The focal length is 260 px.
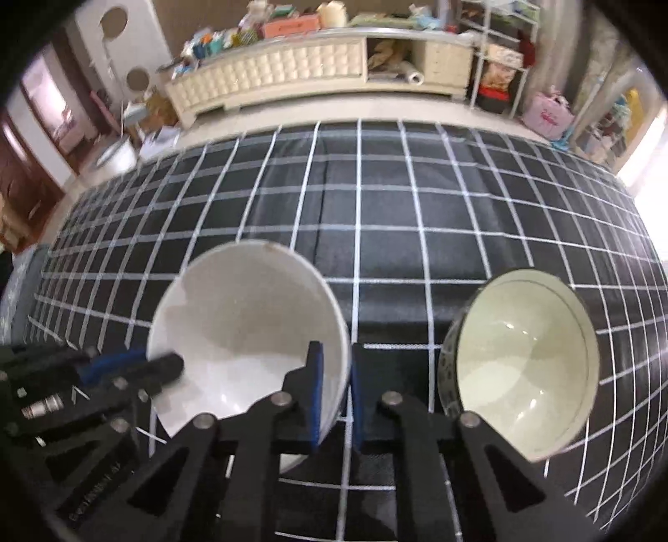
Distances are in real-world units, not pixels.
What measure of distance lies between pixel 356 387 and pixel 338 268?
0.106 m

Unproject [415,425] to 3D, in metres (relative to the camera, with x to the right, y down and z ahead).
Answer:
(0.024, 0.041, 0.063)

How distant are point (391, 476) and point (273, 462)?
0.346 ft

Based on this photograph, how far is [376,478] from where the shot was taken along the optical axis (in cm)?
11.7

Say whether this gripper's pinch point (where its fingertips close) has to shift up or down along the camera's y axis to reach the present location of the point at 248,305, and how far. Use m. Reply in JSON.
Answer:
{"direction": "up", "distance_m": 0.023}

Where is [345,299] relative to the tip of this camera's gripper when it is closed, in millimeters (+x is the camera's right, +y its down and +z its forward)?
(7, -26, 40)

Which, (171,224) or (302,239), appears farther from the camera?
(171,224)

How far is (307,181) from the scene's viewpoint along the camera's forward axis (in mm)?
221

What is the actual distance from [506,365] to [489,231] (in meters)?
0.111

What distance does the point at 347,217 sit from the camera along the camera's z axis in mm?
198

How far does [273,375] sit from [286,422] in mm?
79

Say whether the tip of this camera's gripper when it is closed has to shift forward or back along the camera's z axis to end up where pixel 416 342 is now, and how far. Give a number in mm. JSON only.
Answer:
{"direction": "forward", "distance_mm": 23}

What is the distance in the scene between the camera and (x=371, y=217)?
0.197m

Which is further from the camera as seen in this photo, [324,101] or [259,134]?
[324,101]

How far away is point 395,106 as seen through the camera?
3.300ft

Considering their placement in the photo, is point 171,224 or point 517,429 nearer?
point 517,429

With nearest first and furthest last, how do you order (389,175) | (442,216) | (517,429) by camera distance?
(517,429) < (442,216) < (389,175)

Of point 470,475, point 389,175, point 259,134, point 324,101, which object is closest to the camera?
point 470,475

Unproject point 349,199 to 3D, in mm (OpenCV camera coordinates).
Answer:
(13, -71, 207)

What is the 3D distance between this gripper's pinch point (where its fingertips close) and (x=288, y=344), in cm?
3.3

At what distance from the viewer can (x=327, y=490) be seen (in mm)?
116

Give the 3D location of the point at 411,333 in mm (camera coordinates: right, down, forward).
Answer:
(49, 32, 155)

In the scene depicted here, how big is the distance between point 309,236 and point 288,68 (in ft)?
4.239

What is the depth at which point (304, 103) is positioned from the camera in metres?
1.086

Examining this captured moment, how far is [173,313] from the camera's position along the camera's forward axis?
121 millimetres

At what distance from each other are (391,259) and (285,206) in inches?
4.02

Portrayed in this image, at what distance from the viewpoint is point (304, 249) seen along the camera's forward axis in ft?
0.620
